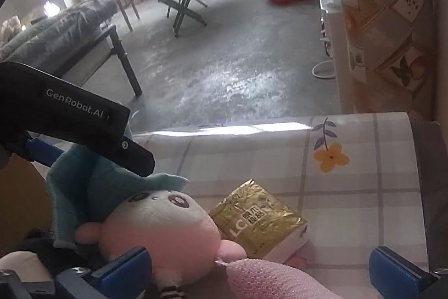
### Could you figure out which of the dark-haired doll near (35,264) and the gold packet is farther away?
The gold packet.

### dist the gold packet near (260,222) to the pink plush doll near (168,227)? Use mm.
About 73mm.

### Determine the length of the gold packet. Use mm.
About 76mm.

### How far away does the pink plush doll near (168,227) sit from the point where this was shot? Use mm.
About 234mm.

